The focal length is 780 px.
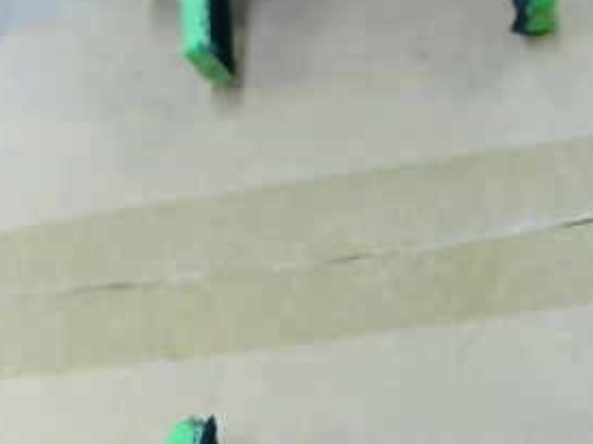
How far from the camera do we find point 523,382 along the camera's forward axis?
153 millimetres

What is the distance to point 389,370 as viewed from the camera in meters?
0.16

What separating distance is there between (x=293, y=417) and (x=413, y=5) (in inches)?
4.94

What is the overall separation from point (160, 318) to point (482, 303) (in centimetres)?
7.3

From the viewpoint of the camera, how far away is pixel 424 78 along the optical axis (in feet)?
0.67

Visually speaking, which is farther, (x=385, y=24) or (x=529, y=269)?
(x=385, y=24)

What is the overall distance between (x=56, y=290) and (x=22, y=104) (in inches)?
2.95

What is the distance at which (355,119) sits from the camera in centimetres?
20.5

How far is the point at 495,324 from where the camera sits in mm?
162

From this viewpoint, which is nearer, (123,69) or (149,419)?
(149,419)

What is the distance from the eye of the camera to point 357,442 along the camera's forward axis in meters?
0.16

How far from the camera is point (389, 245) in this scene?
181 millimetres

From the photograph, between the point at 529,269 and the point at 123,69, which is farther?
the point at 123,69

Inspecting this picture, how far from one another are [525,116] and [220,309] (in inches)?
3.51

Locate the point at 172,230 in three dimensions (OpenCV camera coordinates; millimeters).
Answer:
(-32, 2, 204)

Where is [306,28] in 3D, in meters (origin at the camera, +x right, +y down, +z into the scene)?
(0.002, -0.058, 0.230)

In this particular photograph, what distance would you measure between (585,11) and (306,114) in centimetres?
8.3

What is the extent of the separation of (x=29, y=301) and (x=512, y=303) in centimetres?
12.0

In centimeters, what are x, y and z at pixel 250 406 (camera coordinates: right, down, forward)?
(-1.1, 4.0, 16.9)

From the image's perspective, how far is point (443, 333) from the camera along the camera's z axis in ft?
0.54

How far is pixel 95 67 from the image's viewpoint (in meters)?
0.24
